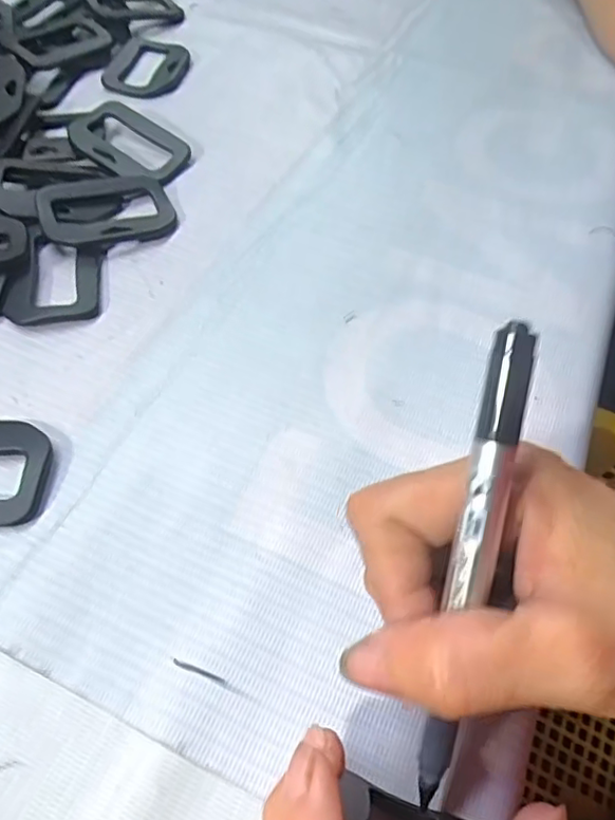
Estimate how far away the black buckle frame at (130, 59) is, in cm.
39.0
